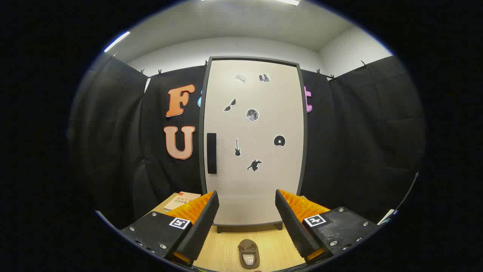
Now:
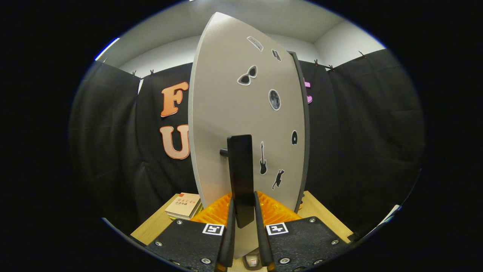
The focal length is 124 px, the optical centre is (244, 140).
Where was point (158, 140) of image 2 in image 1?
[161, 139]
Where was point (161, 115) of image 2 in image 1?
[166, 115]
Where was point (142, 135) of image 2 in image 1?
[146, 130]
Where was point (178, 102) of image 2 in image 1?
[184, 103]
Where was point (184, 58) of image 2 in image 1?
[191, 61]
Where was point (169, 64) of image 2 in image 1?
[177, 67]
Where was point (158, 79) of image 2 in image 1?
[165, 79]
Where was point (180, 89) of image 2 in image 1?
[187, 91]
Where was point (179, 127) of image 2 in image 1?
[183, 128]
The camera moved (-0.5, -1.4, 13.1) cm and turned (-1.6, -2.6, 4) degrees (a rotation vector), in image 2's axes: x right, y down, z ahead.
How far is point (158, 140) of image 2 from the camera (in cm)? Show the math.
Match in image 1: (161, 139)
Lens distortion: too large to triangulate
Estimated depth ≈ 79.0 cm
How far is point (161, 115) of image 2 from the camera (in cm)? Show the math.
Match in image 1: (166, 115)
Lens distortion: too large to triangulate
Estimated depth ≈ 77.7 cm
